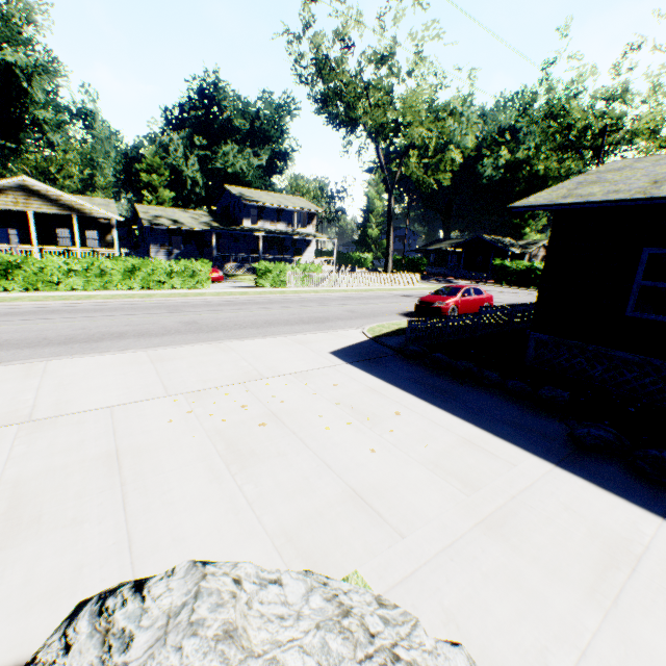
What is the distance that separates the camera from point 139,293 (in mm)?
18469

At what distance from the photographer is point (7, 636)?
2.61 meters

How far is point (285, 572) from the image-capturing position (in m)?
2.35

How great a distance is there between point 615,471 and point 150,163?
5637cm

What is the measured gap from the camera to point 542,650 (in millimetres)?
2729

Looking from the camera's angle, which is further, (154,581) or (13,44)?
(13,44)

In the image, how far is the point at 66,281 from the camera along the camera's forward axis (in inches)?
703

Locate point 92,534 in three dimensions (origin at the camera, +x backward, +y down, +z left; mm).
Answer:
(-3543, 2142, 2563)

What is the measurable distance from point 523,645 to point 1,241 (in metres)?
37.0

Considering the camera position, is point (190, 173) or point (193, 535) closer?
point (193, 535)

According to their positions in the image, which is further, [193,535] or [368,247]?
[368,247]

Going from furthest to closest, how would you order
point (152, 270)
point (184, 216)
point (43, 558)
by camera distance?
point (184, 216) → point (152, 270) → point (43, 558)

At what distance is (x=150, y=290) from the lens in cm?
1986

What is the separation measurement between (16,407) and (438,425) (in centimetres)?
768

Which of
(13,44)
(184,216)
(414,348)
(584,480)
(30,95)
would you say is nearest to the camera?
(584,480)

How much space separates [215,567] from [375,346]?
9.36 m

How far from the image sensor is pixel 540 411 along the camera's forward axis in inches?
280

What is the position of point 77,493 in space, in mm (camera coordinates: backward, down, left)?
(-4086, 1973, 3135)

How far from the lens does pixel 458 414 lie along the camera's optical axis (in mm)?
6750

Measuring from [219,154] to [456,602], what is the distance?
57985 mm

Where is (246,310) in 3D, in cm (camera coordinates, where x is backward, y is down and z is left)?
(-1609, -108, 420)

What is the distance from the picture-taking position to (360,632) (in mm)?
1922

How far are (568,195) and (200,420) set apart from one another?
10058 mm
